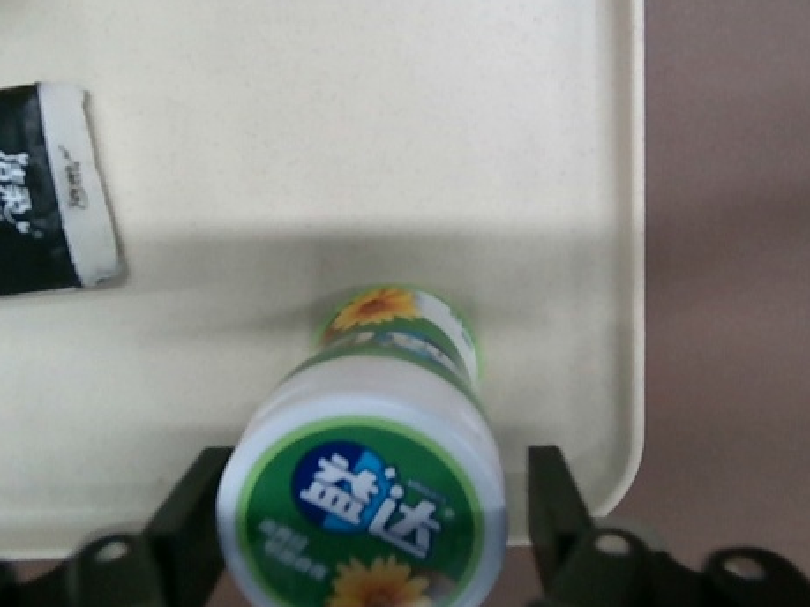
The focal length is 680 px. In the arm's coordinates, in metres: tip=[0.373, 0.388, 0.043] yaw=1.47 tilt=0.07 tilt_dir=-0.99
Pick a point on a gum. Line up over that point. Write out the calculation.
Gum: pixel (359, 516)
Spot straight below the gripper: (386, 467)
Offset right in the picture ≈ -0.001 m
Offset up in the picture ≈ 0.008 m (measured parallel to the ground, though from here the point appears below the landing spot)
Picture right, in the arm's axes = (cos(yaw), sin(yaw)) = (cos(1.47), sin(1.47)) = (0.101, 0.995)
Picture up, in the arm's axes = (-sin(yaw), cos(yaw)) = (-0.995, 0.101)
Move = offset right × picture right + offset up × picture up = -0.001 × (0.101, 0.995) + 0.008 × (-0.995, 0.101) = (-0.008, 0.000) m
New position = tip + move = (0.373, 0.388) + (-0.008, 0.000) = (0.365, 0.388) m
Distance to move = √((-0.008)² + 0.000²) = 0.008 m
Lined up to begin with (within 0.02 m)? 0.008 < 0.02, so yes
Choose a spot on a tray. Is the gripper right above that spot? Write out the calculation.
Tray: pixel (387, 22)
Spot straight below the gripper: (386, 467)
Offset right in the picture ≈ -0.003 m
Offset up in the picture ≈ 0.104 m
Picture right, in the arm's axes = (cos(yaw), sin(yaw)) = (cos(1.47), sin(1.47)) = (0.101, 0.995)
Picture up, in the arm's axes = (-sin(yaw), cos(yaw)) = (-0.995, 0.101)
Move = offset right × picture right + offset up × picture up = -0.003 × (0.101, 0.995) + 0.104 × (-0.995, 0.101) = (-0.104, 0.008) m
New position = tip + move = (0.373, 0.388) + (-0.104, 0.008) = (0.269, 0.396) m
Distance to move = √((-0.104)² + 0.008²) = 0.104 m
Lined up (within 0.02 m)? 0.104 ≥ 0.02, so no
